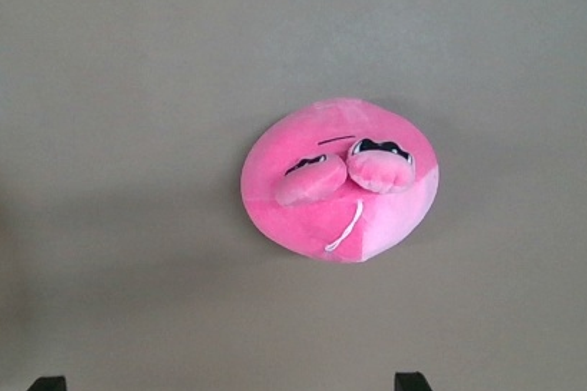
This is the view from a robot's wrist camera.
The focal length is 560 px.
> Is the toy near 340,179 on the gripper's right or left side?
Right.
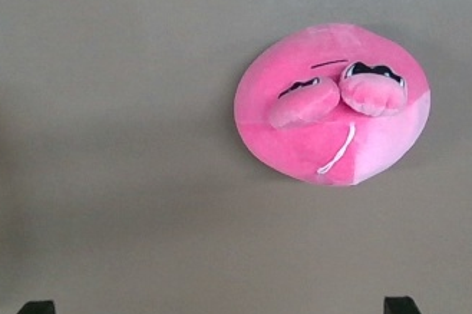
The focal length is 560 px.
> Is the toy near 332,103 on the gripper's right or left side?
Right.
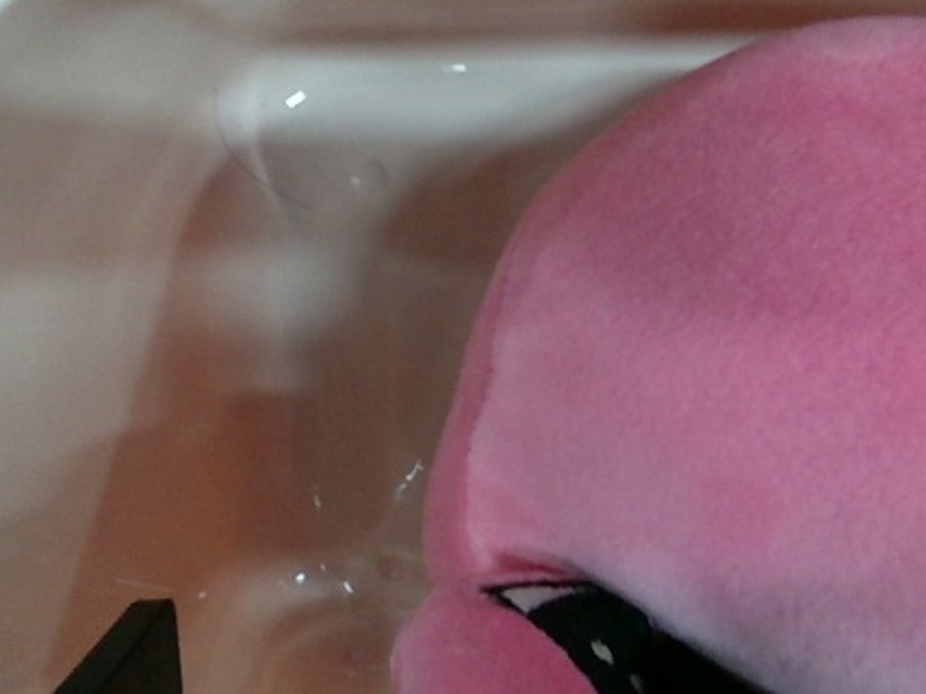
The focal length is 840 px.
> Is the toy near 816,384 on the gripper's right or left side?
Right.
